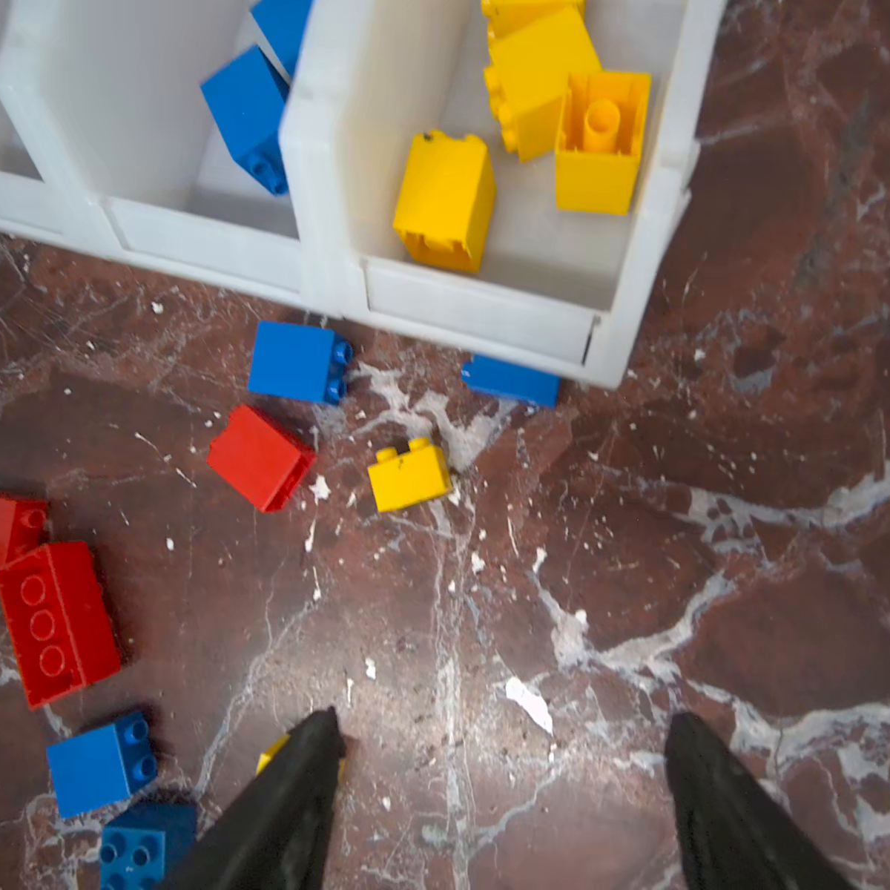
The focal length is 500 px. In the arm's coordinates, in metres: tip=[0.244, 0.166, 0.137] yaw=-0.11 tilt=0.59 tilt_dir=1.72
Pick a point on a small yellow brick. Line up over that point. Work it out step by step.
Small yellow brick: pixel (408, 477)
Spot straight below the gripper: (541, 598)
Gap right in the image ≈ -0.056 m
Gap up in the image ≈ 0.050 m
Image right, in the arm's axes = (cos(yaw), sin(yaw)) = (cos(-0.11), sin(-0.11)) = (0.994, -0.110)
Image up, in the arm's axes = (-sin(yaw), cos(yaw)) = (0.110, 0.994)
Move = gap right * image right + gap up * image up = -0.056 * (0.994, -0.110) + 0.050 * (0.110, 0.994) = (-0.050, 0.056) m
Goal = tip + move = (0.244, 0.166) + (-0.050, 0.056) = (0.194, 0.222) m
Length of the move = sqrt((-0.050)^2 + 0.056^2) = 0.075 m
Already lined up (within 0.02 m)? 0.075 >= 0.02, so no
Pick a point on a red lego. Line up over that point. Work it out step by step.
Red lego: pixel (259, 458)
Spot straight below the gripper: (541, 598)
Gap right in the image ≈ -0.127 m
Gap up in the image ≈ 0.059 m
Image right, in the arm's axes = (cos(yaw), sin(yaw)) = (cos(-0.11), sin(-0.11)) = (0.994, -0.110)
Image up, in the arm's axes = (-sin(yaw), cos(yaw)) = (0.110, 0.994)
Move = gap right * image right + gap up * image up = -0.127 * (0.994, -0.110) + 0.059 * (0.110, 0.994) = (-0.120, 0.073) m
Goal = tip + move = (0.244, 0.166) + (-0.120, 0.073) = (0.124, 0.239) m
Length of the move = sqrt((-0.120)^2 + 0.073^2) = 0.140 m
Already lined up (within 0.02 m)? 0.140 >= 0.02, so no
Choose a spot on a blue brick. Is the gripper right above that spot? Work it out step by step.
Blue brick: pixel (300, 357)
Spot straight below the gripper: (541, 598)
Gap right in the image ≈ -0.108 m
Gap up in the image ≈ 0.103 m
Image right, in the arm's axes = (cos(yaw), sin(yaw)) = (cos(-0.11), sin(-0.11)) = (0.994, -0.110)
Image up, in the arm's axes = (-sin(yaw), cos(yaw)) = (0.110, 0.994)
Move = gap right * image right + gap up * image up = -0.108 * (0.994, -0.110) + 0.103 * (0.110, 0.994) = (-0.096, 0.114) m
Goal = tip + move = (0.244, 0.166) + (-0.096, 0.114) = (0.148, 0.280) m
Length of the move = sqrt((-0.096)^2 + 0.114^2) = 0.149 m
Lined up (within 0.02 m)? 0.149 >= 0.02, so no
